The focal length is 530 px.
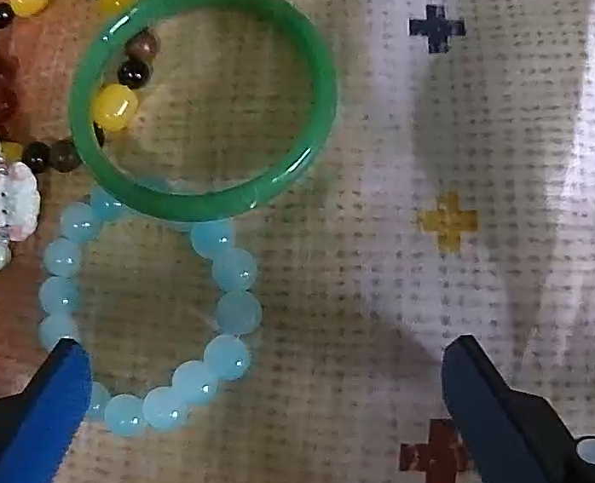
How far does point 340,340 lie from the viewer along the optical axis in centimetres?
12.7

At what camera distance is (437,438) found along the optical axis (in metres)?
0.12

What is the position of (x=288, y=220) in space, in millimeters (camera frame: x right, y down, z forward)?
(-2, -5, 134)

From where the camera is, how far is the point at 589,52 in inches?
4.97

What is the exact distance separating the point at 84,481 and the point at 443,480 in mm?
96

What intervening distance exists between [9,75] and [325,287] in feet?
0.43

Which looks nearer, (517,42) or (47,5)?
(517,42)

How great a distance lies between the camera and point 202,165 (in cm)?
14.0

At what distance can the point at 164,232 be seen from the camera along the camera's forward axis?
139 millimetres

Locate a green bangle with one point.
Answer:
[320, 83]

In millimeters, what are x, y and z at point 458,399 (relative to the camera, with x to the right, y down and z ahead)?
(33, 33, 102)

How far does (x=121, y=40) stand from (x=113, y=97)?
19mm

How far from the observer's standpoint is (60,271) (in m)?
0.14

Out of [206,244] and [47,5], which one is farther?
[47,5]

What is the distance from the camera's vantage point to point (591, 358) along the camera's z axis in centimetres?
11.4

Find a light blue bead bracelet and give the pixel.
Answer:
(235, 313)

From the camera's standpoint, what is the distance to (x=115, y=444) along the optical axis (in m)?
0.13

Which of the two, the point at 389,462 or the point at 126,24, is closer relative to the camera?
the point at 389,462

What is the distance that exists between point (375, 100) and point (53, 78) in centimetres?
10.5
